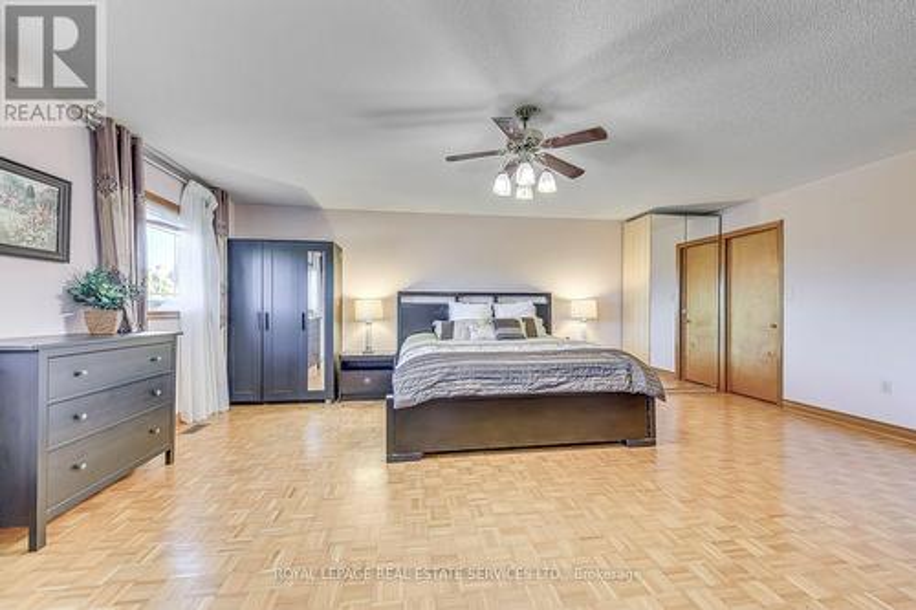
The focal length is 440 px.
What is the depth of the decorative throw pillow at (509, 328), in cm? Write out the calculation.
Opposite edges: (493, 328), (523, 328)
Physical span ≈ 33.9 cm
Span in pixels = 523 − 493 = 30 px
Depth = focal length × physical span / span in pixels = 440 × 33.9 / 30 = 497.2 cm
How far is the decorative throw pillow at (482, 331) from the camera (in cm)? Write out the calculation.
Opposite edges: (469, 330), (494, 330)
Physical span ≈ 28.8 cm
Span in pixels = 494 − 469 = 25 px
Depth = focal length × physical span / span in pixels = 440 × 28.8 / 25 = 506.9 cm
